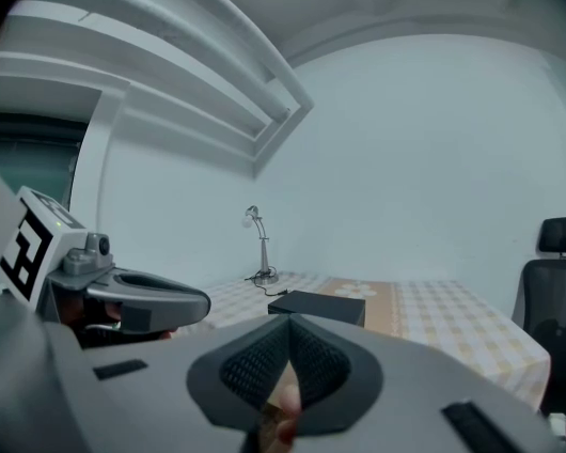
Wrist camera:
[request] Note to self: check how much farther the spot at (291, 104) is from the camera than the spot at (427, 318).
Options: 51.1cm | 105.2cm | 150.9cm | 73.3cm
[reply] 73.3cm
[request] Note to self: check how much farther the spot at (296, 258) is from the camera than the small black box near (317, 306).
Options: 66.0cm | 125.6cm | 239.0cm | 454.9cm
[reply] 66.0cm
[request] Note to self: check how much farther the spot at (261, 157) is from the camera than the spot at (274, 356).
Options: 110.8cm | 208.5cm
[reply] 110.8cm
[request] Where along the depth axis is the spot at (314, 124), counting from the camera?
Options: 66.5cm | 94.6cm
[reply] 94.6cm
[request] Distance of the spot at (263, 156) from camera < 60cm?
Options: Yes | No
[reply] No
